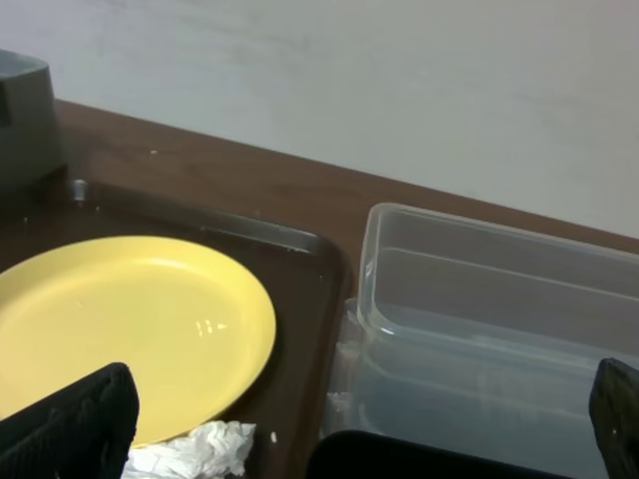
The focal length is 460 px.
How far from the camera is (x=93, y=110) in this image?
2.077 feet

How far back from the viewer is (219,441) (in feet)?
0.767

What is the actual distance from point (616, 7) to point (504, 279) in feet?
1.154

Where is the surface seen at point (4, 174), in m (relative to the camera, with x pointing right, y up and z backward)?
(-0.275, 0.058, -0.424)

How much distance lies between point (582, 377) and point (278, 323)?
204 millimetres

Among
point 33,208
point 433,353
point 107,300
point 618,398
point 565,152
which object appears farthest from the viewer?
point 565,152

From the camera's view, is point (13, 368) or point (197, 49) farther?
point (197, 49)

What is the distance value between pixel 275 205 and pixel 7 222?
0.234 m

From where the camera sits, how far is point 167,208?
0.437m

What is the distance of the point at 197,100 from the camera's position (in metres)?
0.607

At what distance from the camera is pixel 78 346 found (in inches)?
11.65

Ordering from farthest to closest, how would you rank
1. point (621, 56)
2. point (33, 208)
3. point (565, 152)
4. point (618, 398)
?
1. point (565, 152)
2. point (621, 56)
3. point (33, 208)
4. point (618, 398)

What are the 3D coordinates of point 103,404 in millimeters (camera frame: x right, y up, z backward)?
(-40, -31, -90)

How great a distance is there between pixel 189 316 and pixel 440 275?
0.182 m

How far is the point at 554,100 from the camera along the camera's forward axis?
518 millimetres

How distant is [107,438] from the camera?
0.301 feet

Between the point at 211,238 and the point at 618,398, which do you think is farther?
the point at 211,238

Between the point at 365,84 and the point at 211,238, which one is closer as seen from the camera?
the point at 211,238

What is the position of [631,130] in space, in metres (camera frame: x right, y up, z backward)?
(0.370, 0.130, -0.517)

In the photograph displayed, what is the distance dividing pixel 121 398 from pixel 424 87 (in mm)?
522

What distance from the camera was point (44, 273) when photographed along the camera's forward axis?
1.088 ft

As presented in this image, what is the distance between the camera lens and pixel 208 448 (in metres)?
0.230

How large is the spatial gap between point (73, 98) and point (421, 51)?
46.4 centimetres
